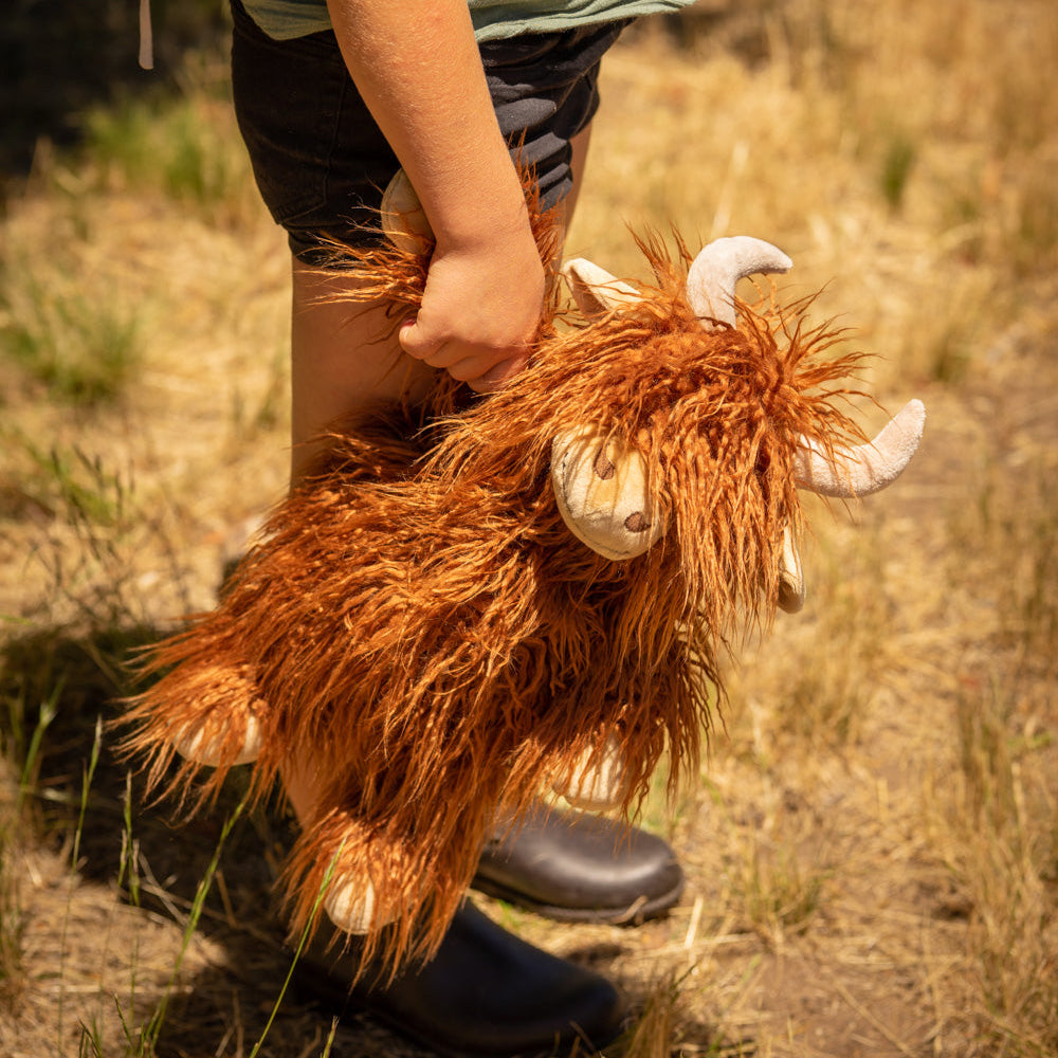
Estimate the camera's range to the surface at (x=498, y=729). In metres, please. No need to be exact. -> From the viewpoint of this photo, the surface at (x=498, y=729) is 0.77 metres away.
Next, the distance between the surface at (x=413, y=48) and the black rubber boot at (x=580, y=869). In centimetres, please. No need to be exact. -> The black rubber boot at (x=580, y=869) lies at a distance from the surface at (x=413, y=48) of about 57 centimetres.
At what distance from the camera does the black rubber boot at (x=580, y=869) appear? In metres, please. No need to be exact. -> The black rubber boot at (x=580, y=869) lies at roughly 1.06 metres from the camera.
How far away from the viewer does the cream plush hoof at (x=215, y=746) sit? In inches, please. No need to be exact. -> The camera is separated from the cream plush hoof at (x=215, y=746) by 32 inches.
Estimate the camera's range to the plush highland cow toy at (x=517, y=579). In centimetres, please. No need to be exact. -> Measured from the camera, the plush highland cow toy at (x=517, y=579) is 74 centimetres away.
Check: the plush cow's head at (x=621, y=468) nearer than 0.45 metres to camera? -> no
